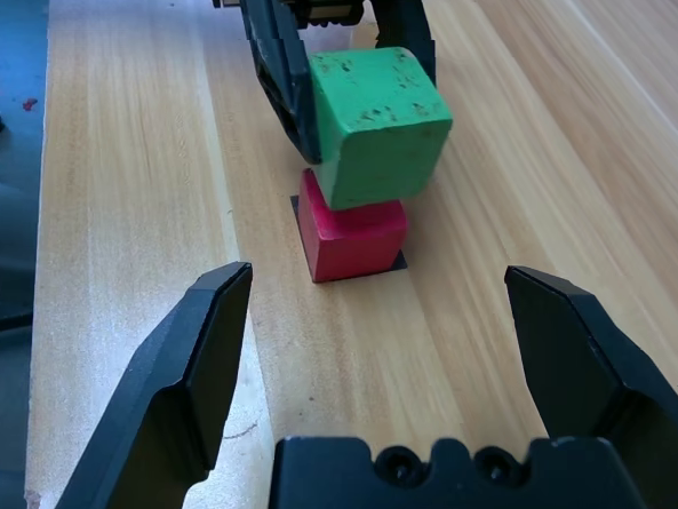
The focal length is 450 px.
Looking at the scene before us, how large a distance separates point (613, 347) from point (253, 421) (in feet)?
0.461

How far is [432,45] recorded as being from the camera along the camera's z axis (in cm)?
18.0

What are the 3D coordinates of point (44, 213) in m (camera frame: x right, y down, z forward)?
(-0.144, -0.020, 0.219)

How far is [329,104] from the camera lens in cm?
14.9

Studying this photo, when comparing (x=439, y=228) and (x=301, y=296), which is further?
(x=439, y=228)

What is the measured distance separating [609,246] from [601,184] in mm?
47

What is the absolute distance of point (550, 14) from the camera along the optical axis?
0.368m

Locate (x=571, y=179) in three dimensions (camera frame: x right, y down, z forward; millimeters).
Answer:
(144, -47, 278)

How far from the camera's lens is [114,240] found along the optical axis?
0.217 meters

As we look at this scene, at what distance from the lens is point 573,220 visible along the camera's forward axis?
0.856 feet

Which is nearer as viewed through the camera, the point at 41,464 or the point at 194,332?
the point at 194,332

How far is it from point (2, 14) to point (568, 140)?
5.948ft

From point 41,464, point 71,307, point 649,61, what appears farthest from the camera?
point 649,61

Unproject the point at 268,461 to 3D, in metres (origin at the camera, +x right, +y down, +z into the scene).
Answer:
(-0.028, 0.081, 0.176)

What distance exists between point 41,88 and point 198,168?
1.376m

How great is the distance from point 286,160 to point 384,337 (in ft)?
0.379

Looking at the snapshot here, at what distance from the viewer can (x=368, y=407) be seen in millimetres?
192

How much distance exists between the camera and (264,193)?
243mm

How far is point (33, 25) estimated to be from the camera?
4.691 ft

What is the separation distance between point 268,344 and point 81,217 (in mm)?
114

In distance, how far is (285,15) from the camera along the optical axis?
6.49 inches

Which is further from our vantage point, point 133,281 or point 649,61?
point 649,61

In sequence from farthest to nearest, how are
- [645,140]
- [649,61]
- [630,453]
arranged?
[649,61]
[645,140]
[630,453]
